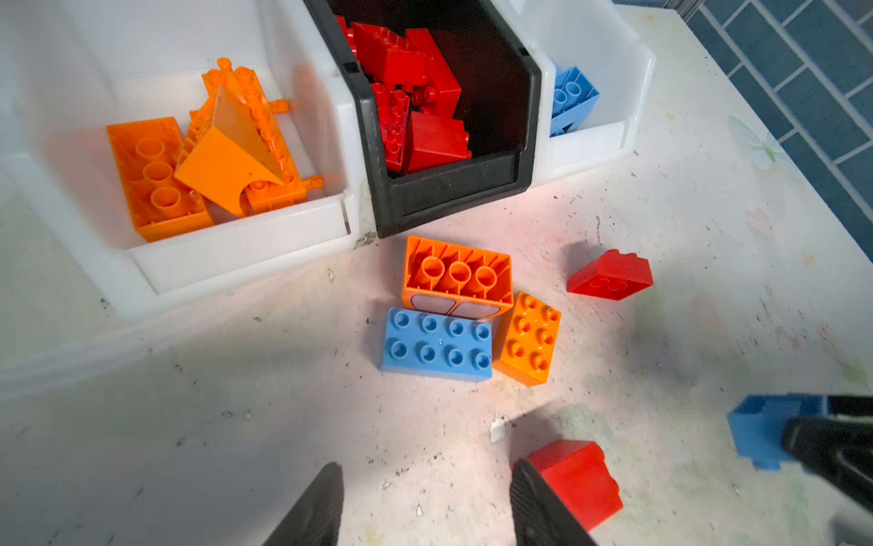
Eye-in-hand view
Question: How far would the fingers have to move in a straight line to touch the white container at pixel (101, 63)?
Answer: approximately 0.284 metres

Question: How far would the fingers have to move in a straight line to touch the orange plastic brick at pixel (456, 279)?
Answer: approximately 0.097 metres

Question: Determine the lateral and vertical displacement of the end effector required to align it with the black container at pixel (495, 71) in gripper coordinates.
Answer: right by 0.046 metres and up by 0.119 metres

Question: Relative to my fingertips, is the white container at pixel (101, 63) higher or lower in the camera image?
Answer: higher

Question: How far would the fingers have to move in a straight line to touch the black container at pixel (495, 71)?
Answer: approximately 0.222 metres

